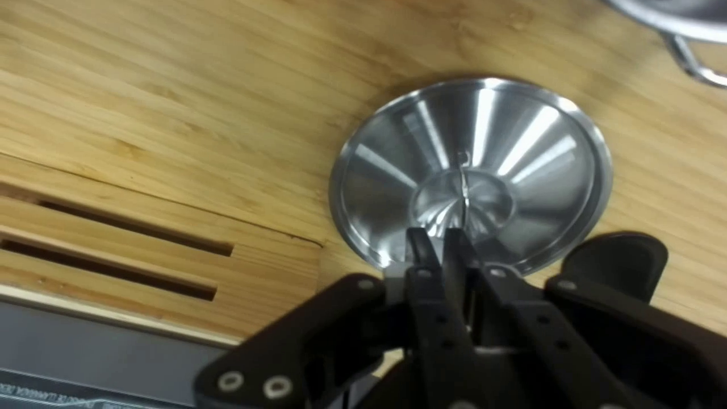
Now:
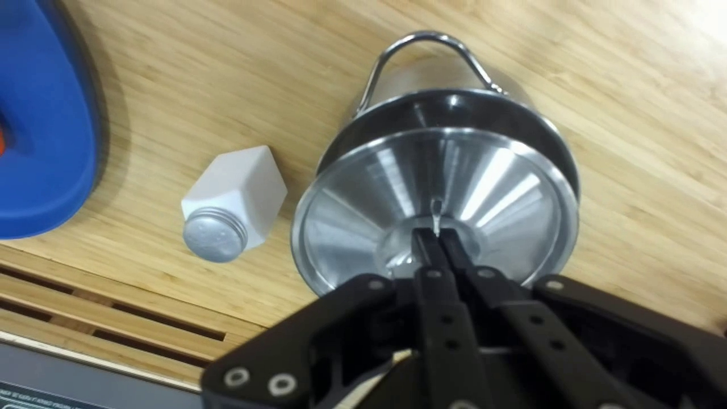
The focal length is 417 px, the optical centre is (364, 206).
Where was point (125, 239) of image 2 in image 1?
[34, 70]
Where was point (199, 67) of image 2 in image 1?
out of view
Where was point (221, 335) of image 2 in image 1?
[226, 248]
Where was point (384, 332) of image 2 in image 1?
on the gripper
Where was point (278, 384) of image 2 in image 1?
on the gripper
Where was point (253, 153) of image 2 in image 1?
out of view
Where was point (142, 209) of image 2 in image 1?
out of view
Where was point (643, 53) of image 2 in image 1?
out of view
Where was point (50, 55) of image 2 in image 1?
out of view
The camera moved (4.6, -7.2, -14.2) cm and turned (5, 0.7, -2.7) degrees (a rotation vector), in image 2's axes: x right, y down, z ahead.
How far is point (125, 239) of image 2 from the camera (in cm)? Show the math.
Same point in image 1: (34, 70)
Lens distortion: small
Corrected for the turn = (34, 70) rotated by (-5, -0.7, 2.7) degrees = (40, 93)
Disparity in y = 93 - 239 = -146 px
Pixels from centre = 93 - 206 = -113 px
Depth = (focal length · move down - pixels from centre · move ahead) / disparity = (417 · (-7.2) - (-113) · (-14.2)) / (-146) = (-3002.4 - 1604.6) / (-146) = -4607 / (-146) = 31.6 cm
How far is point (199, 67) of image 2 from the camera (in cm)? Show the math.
Same point in image 1: out of view, so can't triangulate
Depth by eye ≈ 22.6 cm
